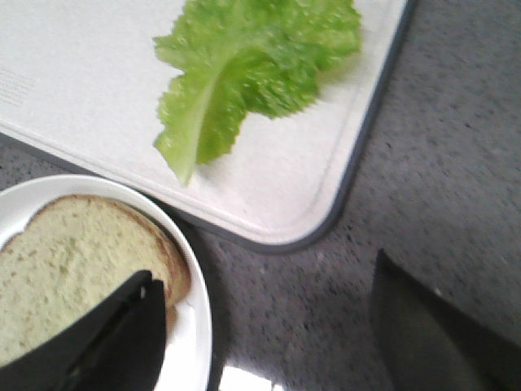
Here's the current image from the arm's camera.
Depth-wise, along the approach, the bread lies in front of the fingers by 10.7 cm.
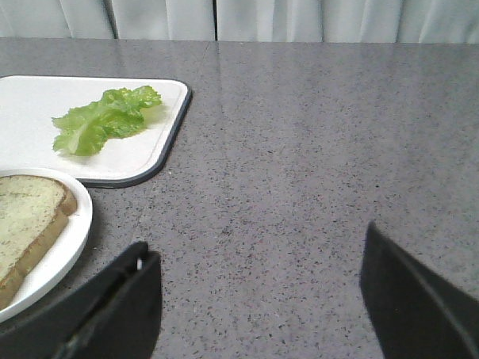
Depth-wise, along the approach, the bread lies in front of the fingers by 22.6 cm.
